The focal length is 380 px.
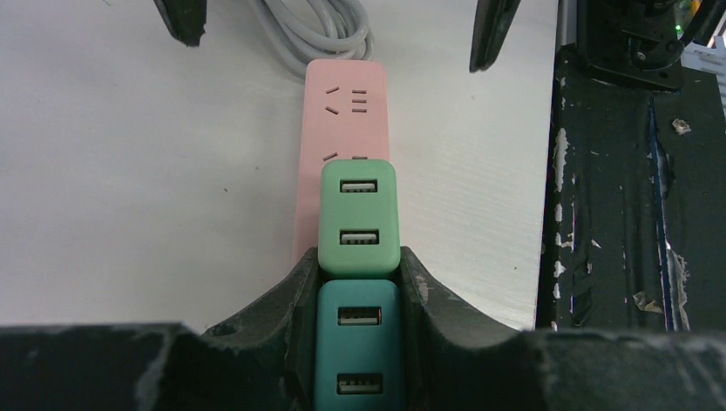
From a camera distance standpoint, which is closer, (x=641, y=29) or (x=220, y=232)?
(x=220, y=232)

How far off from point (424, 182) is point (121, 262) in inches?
6.30

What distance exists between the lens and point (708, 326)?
0.189 meters

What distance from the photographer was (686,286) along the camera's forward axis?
0.197 meters

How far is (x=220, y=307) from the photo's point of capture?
176mm

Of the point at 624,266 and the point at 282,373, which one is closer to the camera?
the point at 282,373

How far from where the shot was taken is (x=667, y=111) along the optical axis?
25.0 cm

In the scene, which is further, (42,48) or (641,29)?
(641,29)

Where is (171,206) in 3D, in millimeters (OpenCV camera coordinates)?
(-99, 1, 195)

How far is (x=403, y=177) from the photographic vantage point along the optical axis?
0.704 ft

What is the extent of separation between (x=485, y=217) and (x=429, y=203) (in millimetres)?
32

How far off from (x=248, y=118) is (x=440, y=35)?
148mm

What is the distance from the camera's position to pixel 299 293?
0.316 ft

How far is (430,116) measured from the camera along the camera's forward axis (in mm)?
235

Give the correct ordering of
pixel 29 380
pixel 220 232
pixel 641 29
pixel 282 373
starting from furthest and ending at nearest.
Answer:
1. pixel 641 29
2. pixel 220 232
3. pixel 282 373
4. pixel 29 380

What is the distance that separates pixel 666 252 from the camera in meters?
0.204

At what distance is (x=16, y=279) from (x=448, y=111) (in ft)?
0.794

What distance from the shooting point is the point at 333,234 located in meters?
0.117

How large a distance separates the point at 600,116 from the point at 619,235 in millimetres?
86

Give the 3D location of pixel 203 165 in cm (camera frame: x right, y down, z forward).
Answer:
(-8.7, -2.2, 20.7)

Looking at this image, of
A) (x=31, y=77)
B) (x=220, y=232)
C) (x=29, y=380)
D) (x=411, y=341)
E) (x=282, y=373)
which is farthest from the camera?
(x=31, y=77)

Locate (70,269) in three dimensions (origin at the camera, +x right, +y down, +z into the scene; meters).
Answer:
(-0.138, 0.030, 0.177)

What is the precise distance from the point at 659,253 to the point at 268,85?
9.73 inches
